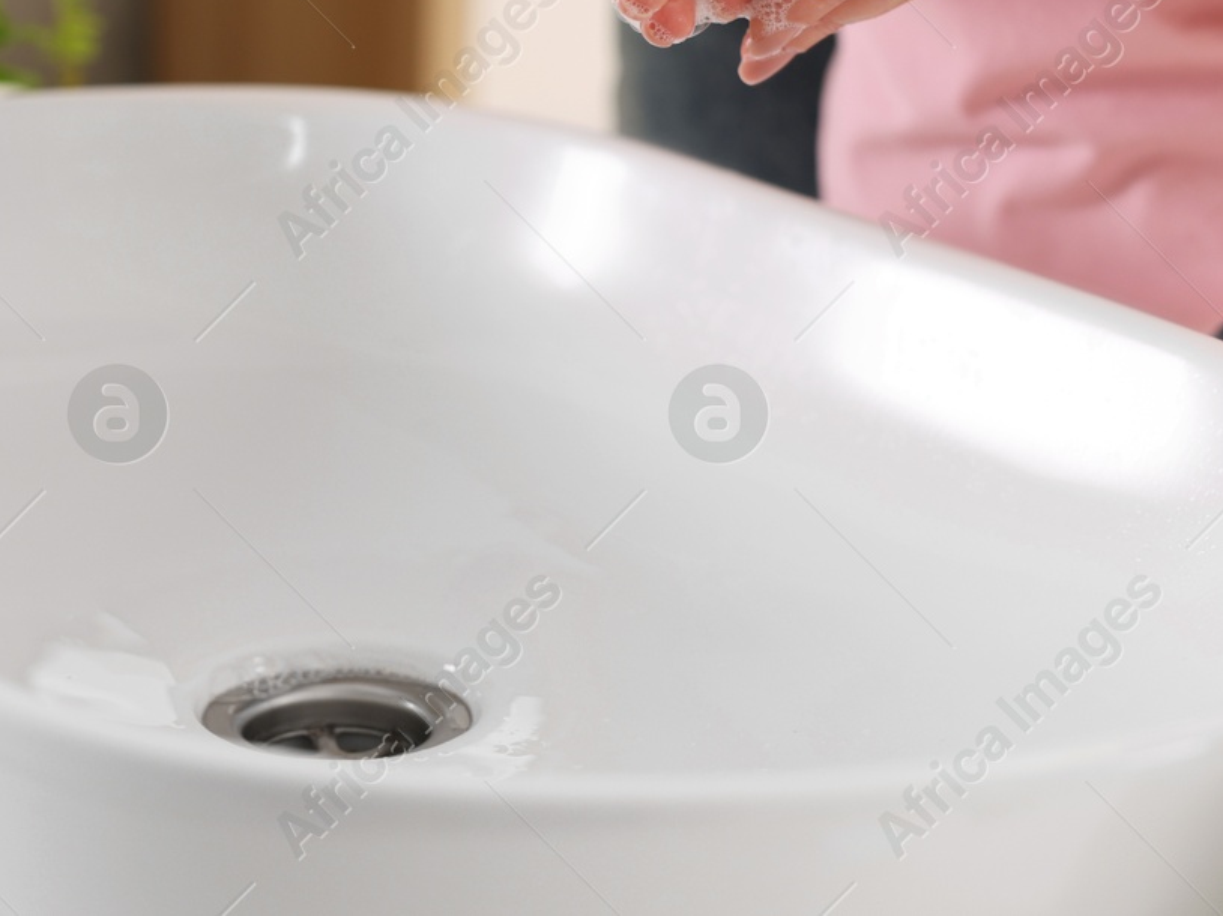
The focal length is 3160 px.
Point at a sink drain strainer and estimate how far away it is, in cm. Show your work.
Pixel: (338, 715)
Opposite edges: (203, 712), (468, 715)
Size in pixels = sqrt((468 - 203)^2 + (715 - 712)^2) = 265 px
Physical size: about 4.9 cm
Depth = focal length * physical size / size in pixels = 3160 * 4.9 / 265 = 58.4 cm
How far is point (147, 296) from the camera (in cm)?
69.7
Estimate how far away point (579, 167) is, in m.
0.690
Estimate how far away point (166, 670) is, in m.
0.600
